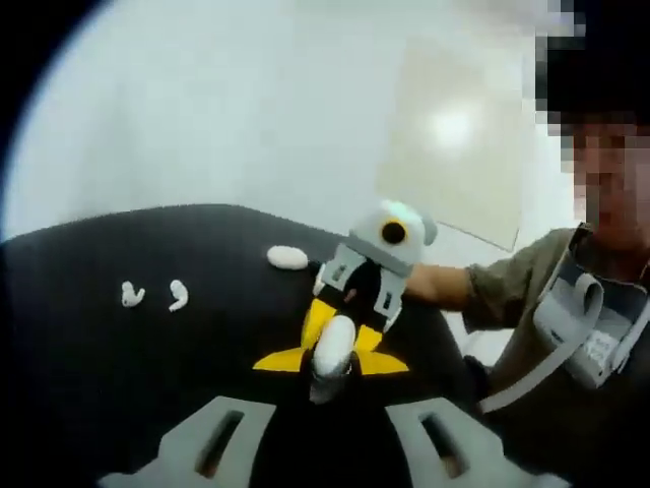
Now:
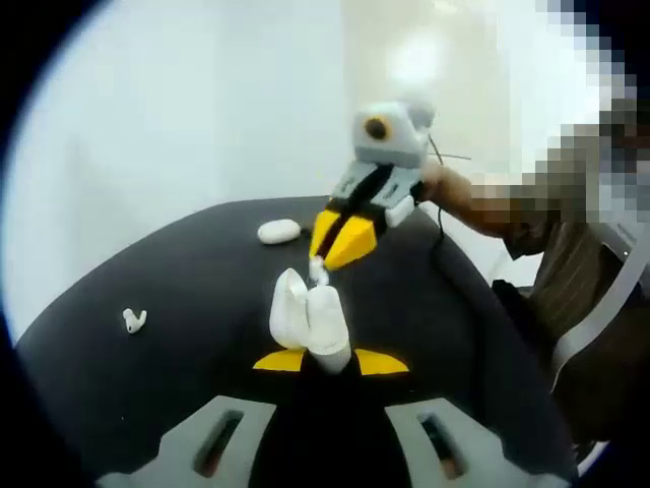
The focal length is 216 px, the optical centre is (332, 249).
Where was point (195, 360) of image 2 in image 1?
[195, 355]
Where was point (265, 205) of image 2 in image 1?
[279, 226]
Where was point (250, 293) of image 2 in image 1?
[255, 308]
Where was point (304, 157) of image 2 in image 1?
[326, 190]
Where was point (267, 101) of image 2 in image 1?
[310, 125]
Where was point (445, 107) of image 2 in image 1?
[468, 182]
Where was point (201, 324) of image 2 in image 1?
[205, 323]
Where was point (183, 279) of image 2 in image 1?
[190, 271]
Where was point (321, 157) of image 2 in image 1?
[342, 196]
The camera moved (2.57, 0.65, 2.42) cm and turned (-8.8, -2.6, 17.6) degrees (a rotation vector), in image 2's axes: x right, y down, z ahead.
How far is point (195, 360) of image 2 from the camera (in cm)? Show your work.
Same point in image 1: (195, 355)
Lens distortion: too large to triangulate
Depth by eye ≈ 11.3 cm
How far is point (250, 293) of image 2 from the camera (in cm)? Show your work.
Same point in image 1: (255, 308)
Lens distortion: small
Corrected for the turn = (255, 308) rotated by (8.8, 2.6, -17.6) degrees = (284, 291)
Shift in x = 284 − 250 = 34 px
Pixels from centre = 284 − 332 = -48 px
Depth = (focal length × move right − pixels from centre × move ahead) / shift = (216 × 2.57 − (-48) × 2.42) / 34 = (555.12 − (-116.16)) / 34 = 671.28 / 34 = 19.7 cm
